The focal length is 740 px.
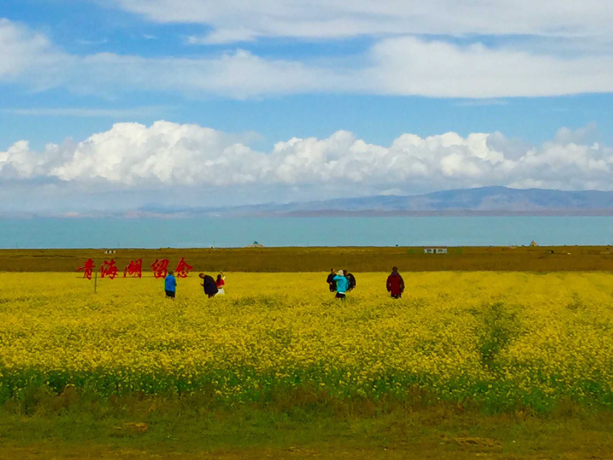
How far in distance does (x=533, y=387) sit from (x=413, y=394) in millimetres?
2887

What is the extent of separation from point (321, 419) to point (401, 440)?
2.17 meters

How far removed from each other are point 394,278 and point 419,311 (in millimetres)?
6294

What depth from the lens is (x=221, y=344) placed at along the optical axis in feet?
71.1

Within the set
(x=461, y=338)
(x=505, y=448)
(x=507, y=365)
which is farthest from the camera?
(x=461, y=338)

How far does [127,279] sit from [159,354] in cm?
3917

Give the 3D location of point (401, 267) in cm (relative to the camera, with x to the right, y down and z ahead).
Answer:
(1010, 404, 7856)

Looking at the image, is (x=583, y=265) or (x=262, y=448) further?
(x=583, y=265)

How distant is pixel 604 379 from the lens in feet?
58.8

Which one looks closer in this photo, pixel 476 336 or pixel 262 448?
pixel 262 448

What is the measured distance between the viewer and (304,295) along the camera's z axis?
38656 mm

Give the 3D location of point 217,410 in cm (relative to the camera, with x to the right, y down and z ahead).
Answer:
(-192, 391, 1595)

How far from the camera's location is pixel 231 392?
16891 millimetres

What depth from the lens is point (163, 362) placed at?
19.1 metres

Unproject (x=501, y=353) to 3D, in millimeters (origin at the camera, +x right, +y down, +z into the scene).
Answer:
(5539, 3521, 20953)

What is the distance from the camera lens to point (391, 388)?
1723 centimetres

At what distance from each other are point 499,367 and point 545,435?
532 cm

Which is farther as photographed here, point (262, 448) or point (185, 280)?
point (185, 280)

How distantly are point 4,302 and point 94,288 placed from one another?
255 inches

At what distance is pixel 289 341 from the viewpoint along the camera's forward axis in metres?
22.8

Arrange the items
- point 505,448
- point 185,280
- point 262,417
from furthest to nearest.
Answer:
point 185,280, point 262,417, point 505,448

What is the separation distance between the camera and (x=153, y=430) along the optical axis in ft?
47.9

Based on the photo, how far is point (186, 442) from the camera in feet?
44.8
